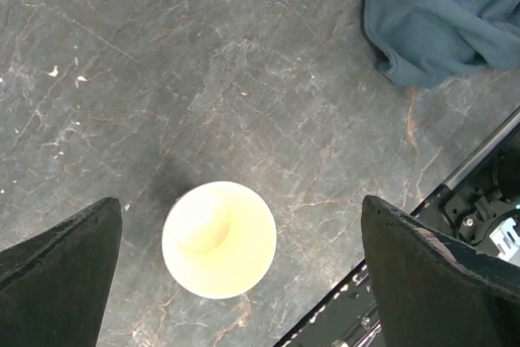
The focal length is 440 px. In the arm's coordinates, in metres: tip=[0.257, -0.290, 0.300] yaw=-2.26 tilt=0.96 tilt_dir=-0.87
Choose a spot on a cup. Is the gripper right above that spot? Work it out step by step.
Cup: pixel (218, 242)
Spot straight below the gripper: (168, 186)
Gap right in the picture ≈ 0.041 m
Gap up in the picture ≈ -0.052 m
Picture right, in the arm's axes = (cos(yaw), sin(yaw)) = (cos(-2.26), sin(-2.26)) = (-0.636, -0.772)
Picture up, in the arm's axes = (-sin(yaw), cos(yaw)) = (0.772, -0.636)
Move = gap right · picture right + gap up · picture up = 0.041 · (-0.636, -0.772) + (-0.052) · (0.772, -0.636) = (-0.066, 0.001) m
Target = tip + move = (0.257, -0.290) + (-0.066, 0.001) = (0.191, -0.289) m
Length of the move = √((-0.066)² + 0.001²) = 0.066 m
Lined up (within 0.02 m)? 0.066 ≥ 0.02, so no
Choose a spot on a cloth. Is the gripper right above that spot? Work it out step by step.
Cloth: pixel (456, 20)
Spot straight below the gripper: (168, 186)
Gap right in the picture ≈ 0.292 m
Gap up in the picture ≈ 0.171 m
Picture right, in the arm's axes = (cos(yaw), sin(yaw)) = (cos(-2.26), sin(-2.26)) = (-0.636, -0.772)
Picture up, in the arm's axes = (-sin(yaw), cos(yaw)) = (0.772, -0.636)
Move = gap right · picture right + gap up · picture up = 0.292 · (-0.636, -0.772) + 0.171 · (0.772, -0.636) = (-0.054, -0.334) m
Target = tip + move = (0.257, -0.290) + (-0.054, -0.334) = (0.203, -0.624) m
Length of the move = √((-0.054)² + (-0.334)²) = 0.338 m
Lined up (within 0.02 m)? 0.338 ≥ 0.02, so no
